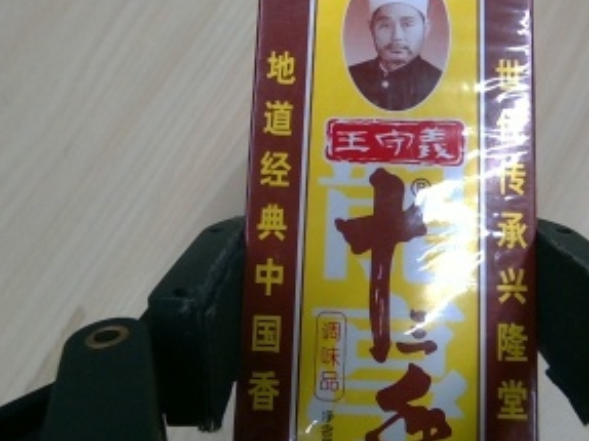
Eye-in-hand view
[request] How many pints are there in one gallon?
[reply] Eight pints
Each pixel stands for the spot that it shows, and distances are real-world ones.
[request] So how far is the point at x=276, y=325 from the point at x=37, y=255? Use a full sentence.
[reply] The actual distance between the point at x=276, y=325 and the point at x=37, y=255 is close to 17.3cm.
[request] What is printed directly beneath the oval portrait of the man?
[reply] A red label with white characters is directly beneath the portrait.
[request] Can you measure the point at x=423, y=19 to the packet near x=393, y=241? Use a full sentence.
[reply] As the crow flies, the point at x=423, y=19 to the packet near x=393, y=241 is 4.3cm.
[request] What's the camera depth reading for the packet near x=393, y=241? Use a full sentence.
[reply] The range from the camera to the packet near x=393, y=241 is 7.9cm.
[request] How much distance separates the camera from the point at x=37, y=255? Use a full sentence.
[reply] Measured from the camera, the point at x=37, y=255 is 21.3cm away.
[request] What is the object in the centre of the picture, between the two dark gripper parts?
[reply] A box of seasoning
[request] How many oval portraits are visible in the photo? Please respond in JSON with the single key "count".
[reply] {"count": 1}
